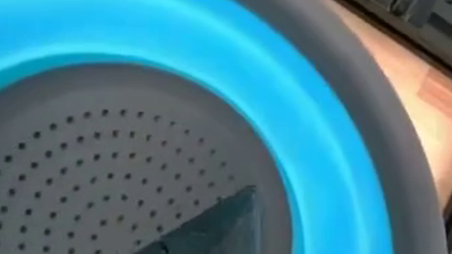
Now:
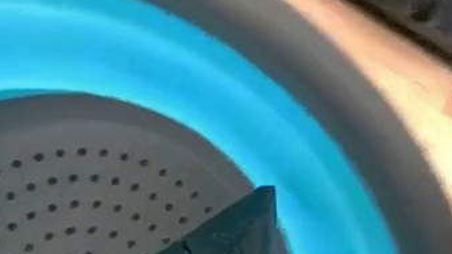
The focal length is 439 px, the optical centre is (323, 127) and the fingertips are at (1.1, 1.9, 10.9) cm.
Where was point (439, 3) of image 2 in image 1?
[412, 2]
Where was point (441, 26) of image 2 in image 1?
[413, 19]
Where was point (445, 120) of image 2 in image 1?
[419, 102]
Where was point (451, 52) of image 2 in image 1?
[422, 43]
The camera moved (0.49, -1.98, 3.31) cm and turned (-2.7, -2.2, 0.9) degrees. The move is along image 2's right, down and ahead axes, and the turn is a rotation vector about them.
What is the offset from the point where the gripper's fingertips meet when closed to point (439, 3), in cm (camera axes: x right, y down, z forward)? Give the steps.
Same point in image 1: (412, 2)
Lens distortion: small
Without the rotation = (412, 2) rotated by (2.7, 2.2, -0.9) degrees = (429, -23)
Shift in y = -23 - 3 = -26 px
Pixels from centre = -23 - 127 = -150 px
Depth = (focal length * move down - pixels from centre * move ahead) / shift = (439 * (-1.98) - (-150) * 3.31) / (-26) = (-869.22 - (-496.5)) / (-26) = -372.72 / (-26) = 14.3 cm
Right of the camera = (x - centre x) * depth / focal length = (439 - 323) * 14.3 / 439 = 3.8 cm
Down from the camera = (y - centre y) * depth / focal length = (3 - 127) * 14.3 / 439 = -4.0 cm
From the fingertips = (right, down, depth) - fingertips = (3.8, -4.0, 14.3) - (1.1, 1.9, 10.9) = (2.7, -5.9, 3.4) cm
Is that point where the fingertips would close? no
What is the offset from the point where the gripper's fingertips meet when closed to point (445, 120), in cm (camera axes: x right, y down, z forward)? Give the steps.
Same point in image 1: (419, 102)
Lens distortion: small
Without the rotation = (419, 102) rotated by (2.7, 2.2, -0.9) degrees = (437, 79)
Shift in y = 79 - 120 = -41 px
Pixels from centre = 79 - 127 = -48 px
Depth = (focal length * move down - pixels from centre * move ahead) / shift = (439 * (-1.98) - (-48) * 3.31) / (-41) = (-869.22 - (-158.88)) / (-41) = -710.34 / (-41) = 17.3 cm
Right of the camera = (x - centre x) * depth / focal length = (445 - 323) * 17.3 / 439 = 4.8 cm
Down from the camera = (y - centre y) * depth / focal length = (120 - 127) * 17.3 / 439 = -0.3 cm
From the fingertips = (right, down, depth) - fingertips = (4.8, -0.3, 17.3) - (1.1, 1.9, 10.9) = (3.7, -2.2, 6.4) cm
Is that point where the fingertips would close? no
